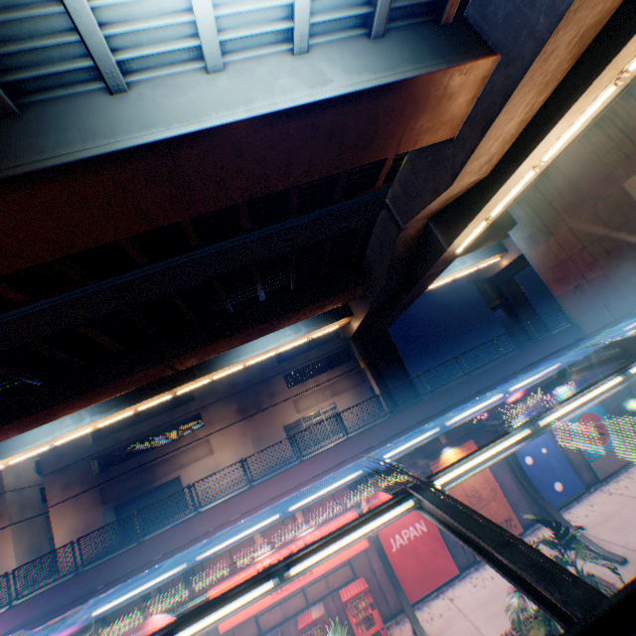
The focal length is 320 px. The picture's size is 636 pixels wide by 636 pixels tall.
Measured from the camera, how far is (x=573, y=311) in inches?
722

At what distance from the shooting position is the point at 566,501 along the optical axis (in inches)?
600

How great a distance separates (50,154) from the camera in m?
5.12

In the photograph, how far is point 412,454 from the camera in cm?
1530

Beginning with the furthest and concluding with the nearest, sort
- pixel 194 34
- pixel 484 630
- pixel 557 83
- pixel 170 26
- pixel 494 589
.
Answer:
pixel 494 589
pixel 484 630
pixel 557 83
pixel 194 34
pixel 170 26

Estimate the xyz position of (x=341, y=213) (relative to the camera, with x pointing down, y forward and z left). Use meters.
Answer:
(-4.81, 14.58, -1.07)

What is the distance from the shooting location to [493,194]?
1002cm

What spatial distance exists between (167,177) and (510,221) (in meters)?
20.3

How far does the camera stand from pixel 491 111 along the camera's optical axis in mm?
7523

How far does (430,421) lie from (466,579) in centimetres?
763

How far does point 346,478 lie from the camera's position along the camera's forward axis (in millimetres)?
8266

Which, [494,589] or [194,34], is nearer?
[194,34]

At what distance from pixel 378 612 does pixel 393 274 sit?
14.1m

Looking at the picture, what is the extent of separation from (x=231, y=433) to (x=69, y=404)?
21.3 metres

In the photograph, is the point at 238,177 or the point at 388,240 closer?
the point at 238,177

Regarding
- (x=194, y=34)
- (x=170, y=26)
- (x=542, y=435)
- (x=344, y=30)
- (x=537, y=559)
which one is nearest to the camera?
(x=537, y=559)

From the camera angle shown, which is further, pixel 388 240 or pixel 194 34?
pixel 388 240

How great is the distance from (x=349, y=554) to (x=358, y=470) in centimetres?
794

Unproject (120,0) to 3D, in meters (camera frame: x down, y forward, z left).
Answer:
(-4.79, 4.79, 2.97)

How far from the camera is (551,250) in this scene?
719 inches

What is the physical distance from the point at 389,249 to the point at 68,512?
38.4 m

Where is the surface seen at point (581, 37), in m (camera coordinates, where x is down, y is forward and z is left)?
(-5.56, 6.30, -5.23)

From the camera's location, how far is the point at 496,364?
1723 centimetres
